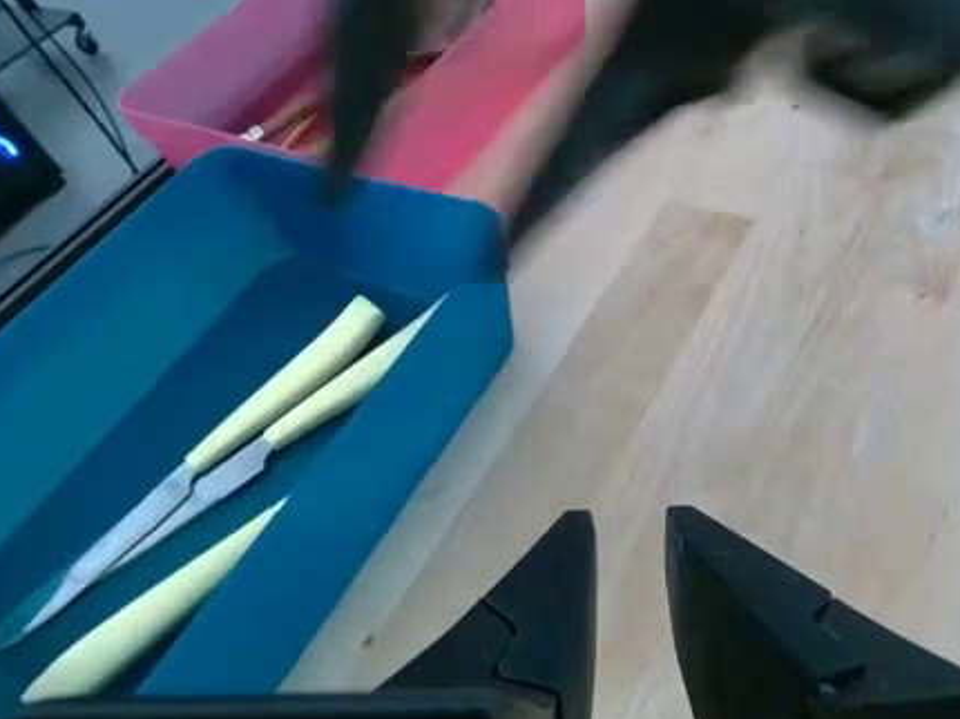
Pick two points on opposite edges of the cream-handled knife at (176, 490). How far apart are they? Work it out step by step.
Physical size: about 20.9 cm
Opposite edges: (5, 646), (377, 308)
Apparent size = sqrt((377 - 5)^2 + (646 - 308)^2) = 503 px
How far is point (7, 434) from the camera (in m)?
0.330
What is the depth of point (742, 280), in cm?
33.5
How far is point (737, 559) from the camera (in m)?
0.085
